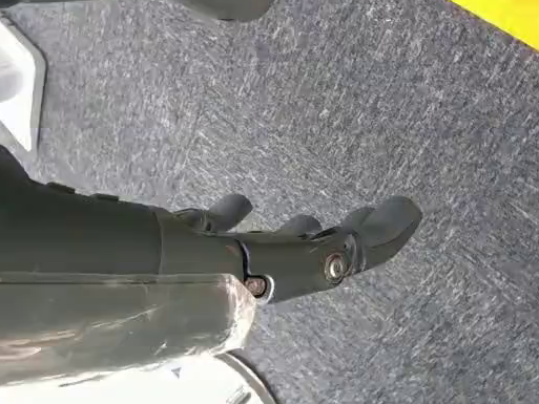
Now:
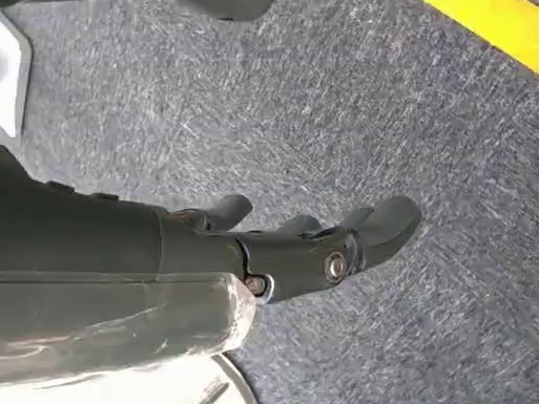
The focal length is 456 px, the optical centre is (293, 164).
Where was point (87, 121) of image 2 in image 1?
[102, 132]
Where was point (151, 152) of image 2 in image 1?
[167, 161]
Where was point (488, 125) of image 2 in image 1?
[514, 122]
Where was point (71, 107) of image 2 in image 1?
[86, 119]
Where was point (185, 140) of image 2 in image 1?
[201, 147]
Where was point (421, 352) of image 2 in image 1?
[450, 358]
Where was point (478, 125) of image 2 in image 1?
[504, 122]
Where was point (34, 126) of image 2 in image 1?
[49, 139]
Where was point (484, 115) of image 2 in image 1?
[510, 112]
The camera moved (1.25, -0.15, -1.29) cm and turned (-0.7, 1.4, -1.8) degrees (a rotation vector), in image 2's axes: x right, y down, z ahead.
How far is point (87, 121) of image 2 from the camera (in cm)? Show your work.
In image 1: (102, 132)
Lens distortion: small
Without the rotation = (102, 132) rotated by (0.7, -1.4, 1.8) degrees = (90, 120)
Shift in x = 90 - 87 = 3 px, too small to triangulate
Depth ~ 105.5 cm
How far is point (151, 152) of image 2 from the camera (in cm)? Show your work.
In image 1: (167, 161)
Lens distortion: small
Without the rotation = (167, 161) rotated by (0.7, -1.4, 1.8) degrees = (155, 151)
Shift in x = 155 - 151 = 4 px, too small to triangulate
Depth ~ 96.1 cm
